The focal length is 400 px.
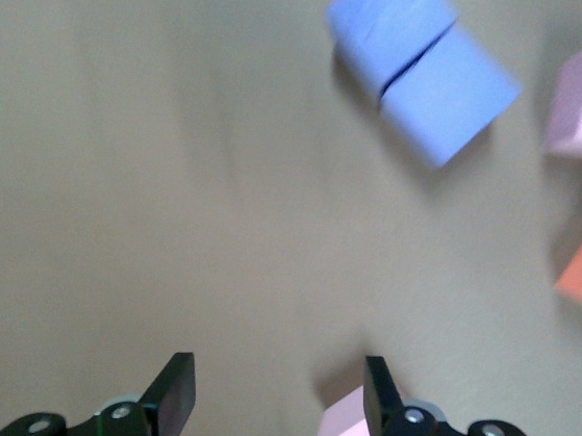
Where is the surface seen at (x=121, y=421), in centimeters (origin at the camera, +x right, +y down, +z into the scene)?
(-4.5, 5.4, 10.6)

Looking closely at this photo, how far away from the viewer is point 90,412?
39.1 centimetres

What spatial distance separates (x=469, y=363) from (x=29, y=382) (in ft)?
1.370

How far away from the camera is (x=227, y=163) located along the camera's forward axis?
13.77 inches

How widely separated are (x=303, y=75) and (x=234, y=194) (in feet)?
0.372

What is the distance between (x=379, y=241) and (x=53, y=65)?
338 millimetres

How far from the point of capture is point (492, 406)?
30.9cm

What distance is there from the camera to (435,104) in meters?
0.255

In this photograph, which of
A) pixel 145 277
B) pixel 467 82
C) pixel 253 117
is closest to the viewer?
pixel 467 82

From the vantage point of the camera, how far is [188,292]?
363mm

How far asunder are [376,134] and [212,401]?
0.274 m

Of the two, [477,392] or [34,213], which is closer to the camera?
[477,392]

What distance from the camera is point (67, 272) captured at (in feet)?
1.278

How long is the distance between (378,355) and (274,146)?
7.64 inches

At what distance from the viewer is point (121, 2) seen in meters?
0.366

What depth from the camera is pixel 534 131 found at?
29.5cm

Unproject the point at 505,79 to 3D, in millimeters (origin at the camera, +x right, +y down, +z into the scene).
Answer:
(132, -85, 245)

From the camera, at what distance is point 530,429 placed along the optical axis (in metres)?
0.303

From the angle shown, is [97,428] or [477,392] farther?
[477,392]

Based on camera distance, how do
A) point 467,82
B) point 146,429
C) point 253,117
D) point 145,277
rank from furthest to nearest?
point 145,277, point 253,117, point 467,82, point 146,429

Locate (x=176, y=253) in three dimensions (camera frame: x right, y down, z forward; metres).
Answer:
(-0.102, 0.032, 0.364)

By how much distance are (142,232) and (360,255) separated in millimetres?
198

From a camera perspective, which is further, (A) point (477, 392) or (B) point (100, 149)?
(B) point (100, 149)
